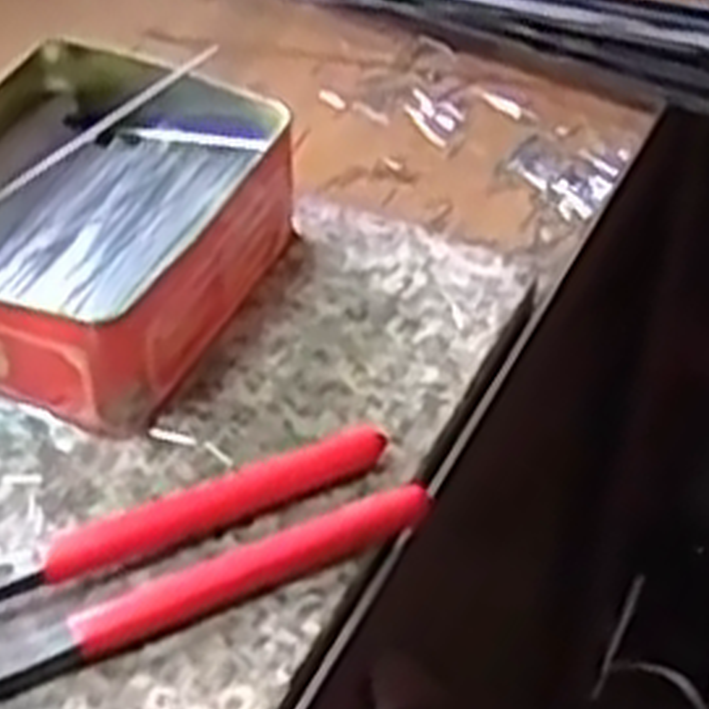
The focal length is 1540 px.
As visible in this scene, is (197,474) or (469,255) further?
(469,255)

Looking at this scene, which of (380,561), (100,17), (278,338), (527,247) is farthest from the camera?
(100,17)

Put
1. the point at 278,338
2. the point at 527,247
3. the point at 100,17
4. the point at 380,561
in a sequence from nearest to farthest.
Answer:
the point at 380,561, the point at 278,338, the point at 527,247, the point at 100,17

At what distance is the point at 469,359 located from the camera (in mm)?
499

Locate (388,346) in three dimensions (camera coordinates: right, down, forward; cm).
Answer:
(1.1, -0.2, 50.0)

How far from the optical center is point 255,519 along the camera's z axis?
1.473 ft

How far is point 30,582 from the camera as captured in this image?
42.5 centimetres

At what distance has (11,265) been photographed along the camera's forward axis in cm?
50.0

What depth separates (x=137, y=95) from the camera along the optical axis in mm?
536

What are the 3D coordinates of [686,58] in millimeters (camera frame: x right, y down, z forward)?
(129, -114, 600)

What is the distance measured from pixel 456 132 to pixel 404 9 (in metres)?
0.07

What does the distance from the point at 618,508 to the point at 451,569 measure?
132mm

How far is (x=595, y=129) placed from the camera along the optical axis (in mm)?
623

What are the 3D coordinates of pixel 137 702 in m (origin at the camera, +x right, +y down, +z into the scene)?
(-0.058, 0.092, 0.405)

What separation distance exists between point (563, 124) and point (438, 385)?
18.0 centimetres

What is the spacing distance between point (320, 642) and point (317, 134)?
259mm

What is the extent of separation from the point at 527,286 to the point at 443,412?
2.75 inches

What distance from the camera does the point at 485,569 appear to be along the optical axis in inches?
41.69

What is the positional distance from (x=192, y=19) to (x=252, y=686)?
34.9 cm

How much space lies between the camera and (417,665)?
43.35 inches

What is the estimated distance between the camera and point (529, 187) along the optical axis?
59.8cm

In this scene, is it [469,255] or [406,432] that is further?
[469,255]

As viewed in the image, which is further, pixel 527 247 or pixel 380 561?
pixel 527 247
